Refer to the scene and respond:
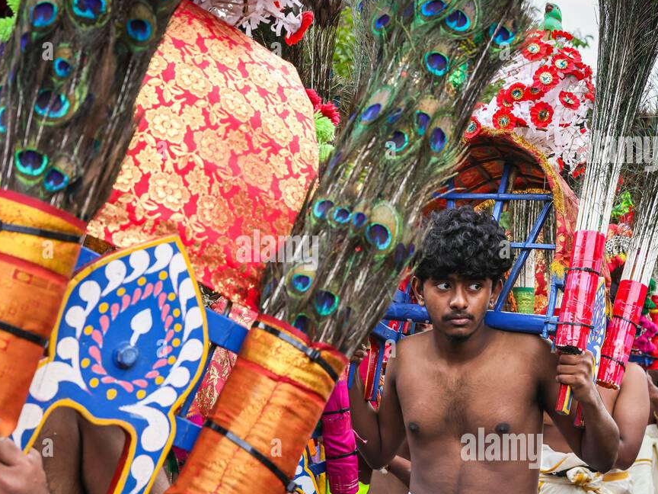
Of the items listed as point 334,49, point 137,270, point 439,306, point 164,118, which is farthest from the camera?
point 334,49

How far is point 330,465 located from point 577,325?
170 centimetres

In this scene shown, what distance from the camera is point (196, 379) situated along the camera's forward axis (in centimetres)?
206

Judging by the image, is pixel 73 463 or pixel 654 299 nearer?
pixel 73 463

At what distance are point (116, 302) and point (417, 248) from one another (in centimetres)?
75

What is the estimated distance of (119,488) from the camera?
197 centimetres

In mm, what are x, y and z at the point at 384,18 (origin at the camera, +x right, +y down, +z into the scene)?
(142, -582, 2421)

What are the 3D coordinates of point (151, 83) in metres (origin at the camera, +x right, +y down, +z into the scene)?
(-0.47, -0.43, 2.45)

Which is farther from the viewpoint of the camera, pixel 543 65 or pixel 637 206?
pixel 543 65

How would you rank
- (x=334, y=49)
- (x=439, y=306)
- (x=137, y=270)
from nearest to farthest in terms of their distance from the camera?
(x=137, y=270)
(x=439, y=306)
(x=334, y=49)

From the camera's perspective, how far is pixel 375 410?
4.45m

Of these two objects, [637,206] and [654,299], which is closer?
[637,206]

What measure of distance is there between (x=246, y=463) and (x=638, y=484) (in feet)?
17.3

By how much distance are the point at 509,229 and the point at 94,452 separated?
373cm

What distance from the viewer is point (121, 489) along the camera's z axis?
197 centimetres

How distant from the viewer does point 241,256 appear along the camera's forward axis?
248 cm

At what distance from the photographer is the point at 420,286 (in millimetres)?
4547

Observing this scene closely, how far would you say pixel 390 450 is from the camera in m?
4.45

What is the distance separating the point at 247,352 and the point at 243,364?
0.09 feet

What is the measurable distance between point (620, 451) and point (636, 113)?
1.71 m

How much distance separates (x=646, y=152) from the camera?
167 inches

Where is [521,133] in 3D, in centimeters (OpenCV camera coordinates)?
(119, -70, 589)

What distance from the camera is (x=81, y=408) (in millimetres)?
1941
